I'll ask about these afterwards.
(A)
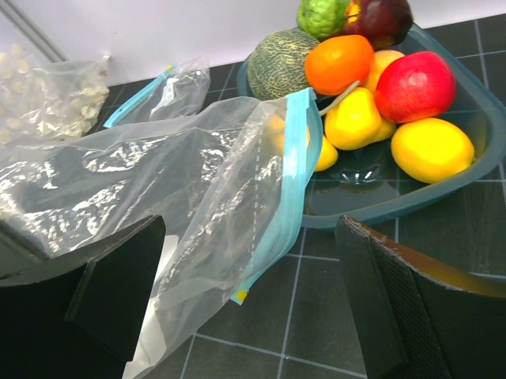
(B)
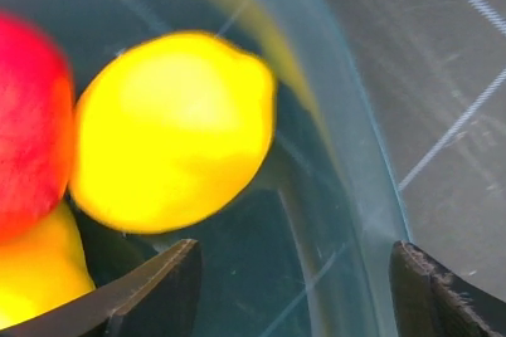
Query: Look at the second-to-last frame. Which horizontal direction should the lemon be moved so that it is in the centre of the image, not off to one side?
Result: Left.
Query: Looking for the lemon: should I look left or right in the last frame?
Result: Left.
